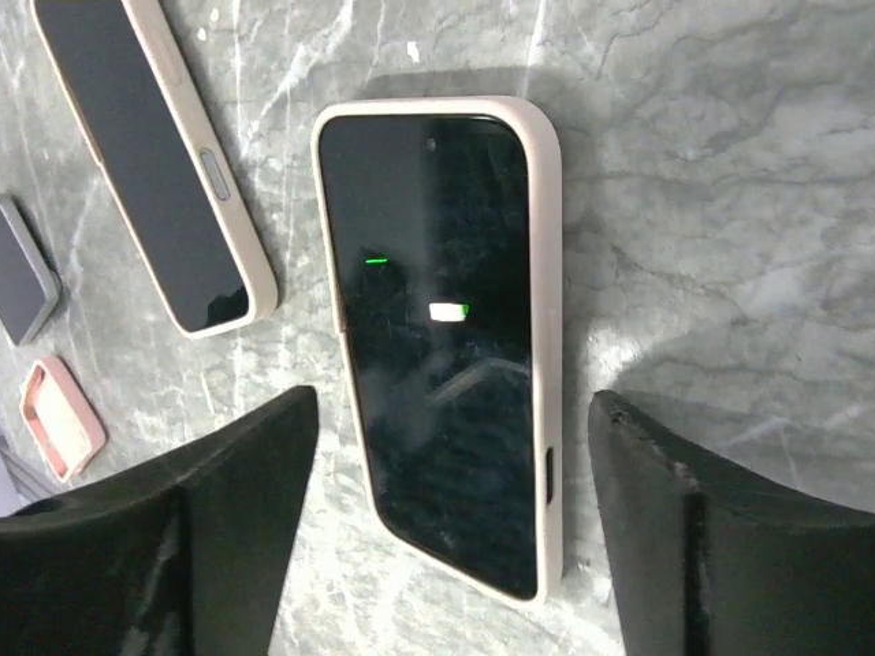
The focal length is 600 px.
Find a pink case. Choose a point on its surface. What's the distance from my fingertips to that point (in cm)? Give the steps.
Where the fingertips would meet: at (454, 400), depth ≈ 14.9 cm
Pink case: at (54, 397), depth ≈ 45.6 cm
Ahead = object depth - fingertip depth = 45.6 - 14.9 = 30.7 cm
Right of the fingertips ≈ -32.3 cm
Down from the fingertips ≈ 3.7 cm
Distance = √(ahead² + right² + down²) = √(30.7² + (-32.3)² + 3.7²) = 44.7 cm
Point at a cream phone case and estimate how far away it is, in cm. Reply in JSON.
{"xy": [512, 110], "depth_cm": 12.7}
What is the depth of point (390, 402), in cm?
18.8
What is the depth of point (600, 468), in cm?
13.2
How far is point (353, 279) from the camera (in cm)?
17.7
